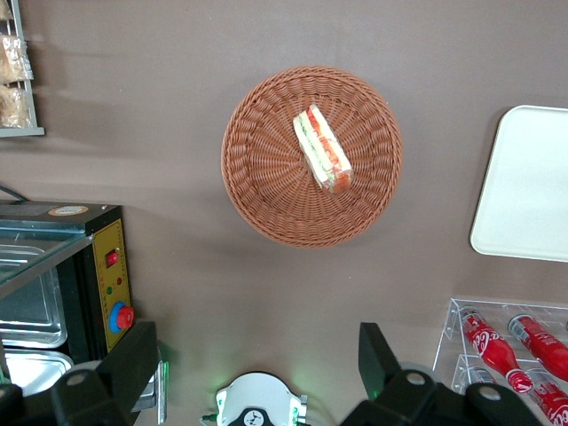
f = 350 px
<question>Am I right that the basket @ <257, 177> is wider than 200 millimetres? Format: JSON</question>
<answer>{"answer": true}</answer>
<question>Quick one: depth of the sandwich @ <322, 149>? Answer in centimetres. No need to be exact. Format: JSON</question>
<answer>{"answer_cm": 51}</answer>
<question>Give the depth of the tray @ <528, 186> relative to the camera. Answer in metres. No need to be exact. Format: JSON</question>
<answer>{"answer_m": 0.61}</answer>
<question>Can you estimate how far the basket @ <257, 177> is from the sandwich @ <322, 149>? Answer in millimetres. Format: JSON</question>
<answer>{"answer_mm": 151}</answer>
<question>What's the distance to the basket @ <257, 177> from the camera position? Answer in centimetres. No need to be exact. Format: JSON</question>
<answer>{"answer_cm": 61}</answer>
